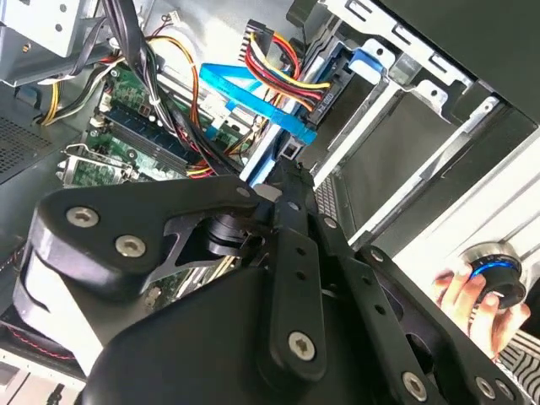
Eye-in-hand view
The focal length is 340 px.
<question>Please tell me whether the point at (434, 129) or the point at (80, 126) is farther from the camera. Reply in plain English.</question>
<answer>I think the point at (80, 126).</answer>
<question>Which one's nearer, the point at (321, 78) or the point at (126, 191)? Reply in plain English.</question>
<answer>I'd say the point at (126, 191).</answer>
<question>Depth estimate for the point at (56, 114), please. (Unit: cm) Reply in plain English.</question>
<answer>Close to 33.2 cm.</answer>
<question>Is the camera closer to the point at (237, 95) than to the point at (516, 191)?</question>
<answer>yes</answer>
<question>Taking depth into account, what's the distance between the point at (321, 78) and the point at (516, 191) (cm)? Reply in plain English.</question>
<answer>Around 31.0 cm, point to point.</answer>
